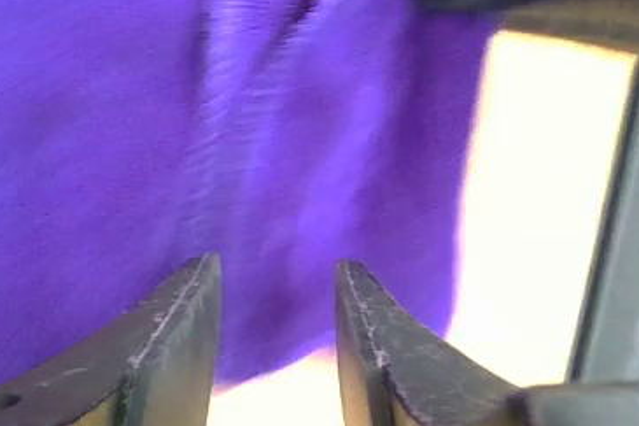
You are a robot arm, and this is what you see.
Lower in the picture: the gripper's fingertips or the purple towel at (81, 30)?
The gripper's fingertips
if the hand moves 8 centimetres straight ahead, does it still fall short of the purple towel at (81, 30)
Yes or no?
No
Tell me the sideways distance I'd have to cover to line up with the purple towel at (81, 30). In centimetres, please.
Left 4.2 centimetres
